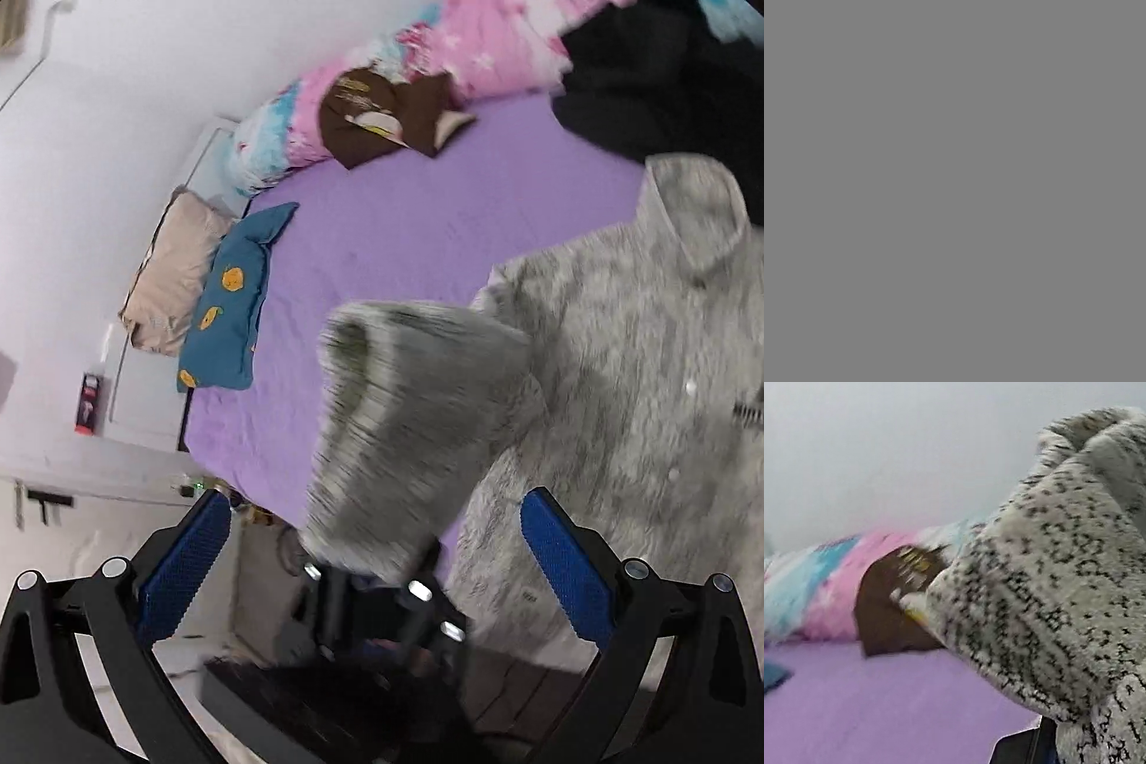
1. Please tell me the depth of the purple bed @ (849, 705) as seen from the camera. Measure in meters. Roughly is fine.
0.9
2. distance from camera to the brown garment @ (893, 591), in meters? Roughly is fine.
1.1
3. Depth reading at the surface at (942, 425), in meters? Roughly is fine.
1.4
